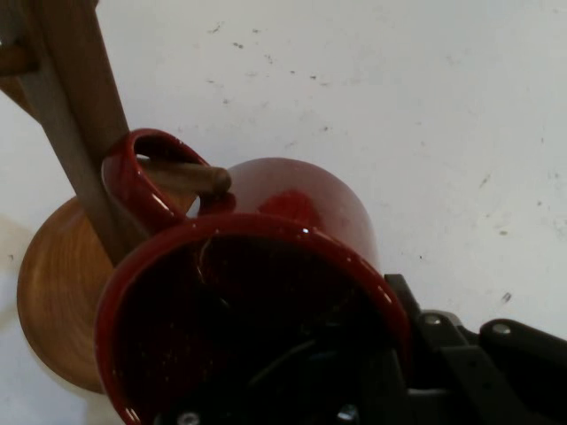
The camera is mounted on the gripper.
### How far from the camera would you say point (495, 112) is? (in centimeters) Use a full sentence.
The estimated depth of point (495, 112) from the camera is 44.4 cm.

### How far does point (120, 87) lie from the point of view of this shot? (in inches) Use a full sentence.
Relative to the camera, point (120, 87) sits at a depth of 16.6 in.

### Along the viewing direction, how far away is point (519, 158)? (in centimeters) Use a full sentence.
Point (519, 158) has a depth from the camera of 42.3 cm.

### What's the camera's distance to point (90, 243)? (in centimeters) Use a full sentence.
The distance between the lens and point (90, 243) is 34.9 cm.

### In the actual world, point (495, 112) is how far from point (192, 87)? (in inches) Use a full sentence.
The Euclidean distance from point (495, 112) to point (192, 87) measures 9.8 in.

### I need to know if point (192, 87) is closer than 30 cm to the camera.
no

